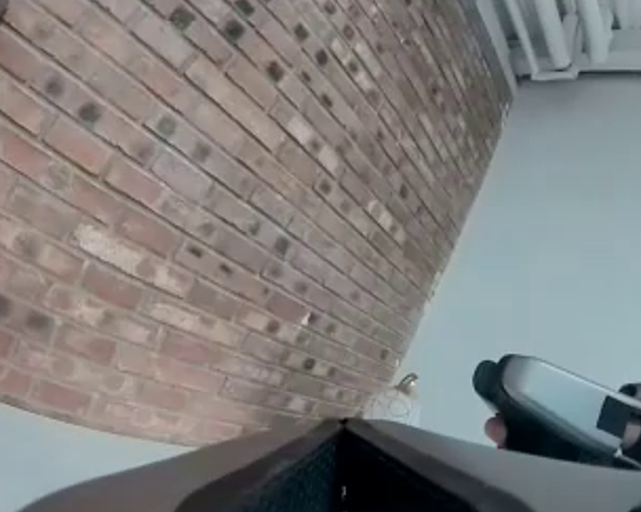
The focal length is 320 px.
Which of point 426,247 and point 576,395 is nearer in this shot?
point 576,395

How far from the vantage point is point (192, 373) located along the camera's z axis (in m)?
0.639

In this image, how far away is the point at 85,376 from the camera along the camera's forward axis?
0.500 m

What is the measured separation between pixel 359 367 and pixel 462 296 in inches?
19.18

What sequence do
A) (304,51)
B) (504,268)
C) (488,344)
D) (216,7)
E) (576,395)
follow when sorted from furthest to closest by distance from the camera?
1. (504,268)
2. (488,344)
3. (304,51)
4. (216,7)
5. (576,395)

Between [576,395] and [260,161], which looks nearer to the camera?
[576,395]

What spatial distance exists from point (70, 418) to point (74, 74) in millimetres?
609

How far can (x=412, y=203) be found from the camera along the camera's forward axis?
3.264 ft

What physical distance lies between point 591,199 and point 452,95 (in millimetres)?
683

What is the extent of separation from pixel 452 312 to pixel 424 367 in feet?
0.754

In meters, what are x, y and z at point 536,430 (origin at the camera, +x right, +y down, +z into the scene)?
(0.118, 0.096, 0.139)

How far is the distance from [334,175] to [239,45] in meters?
0.363

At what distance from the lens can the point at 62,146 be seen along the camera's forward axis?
42.4cm

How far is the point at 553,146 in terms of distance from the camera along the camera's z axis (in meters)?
1.187

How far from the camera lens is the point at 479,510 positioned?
0.050m

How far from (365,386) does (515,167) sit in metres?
1.123

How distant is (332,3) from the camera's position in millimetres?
665

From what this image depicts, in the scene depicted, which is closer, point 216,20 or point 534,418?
point 534,418

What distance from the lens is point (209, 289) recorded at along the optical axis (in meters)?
0.634

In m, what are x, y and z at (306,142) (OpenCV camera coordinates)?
(-0.033, -0.261, 0.710)

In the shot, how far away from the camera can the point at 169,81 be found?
0.507m

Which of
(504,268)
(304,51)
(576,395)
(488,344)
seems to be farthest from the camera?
(504,268)

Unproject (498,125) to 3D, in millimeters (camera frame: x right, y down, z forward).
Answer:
(831, -626, 1323)
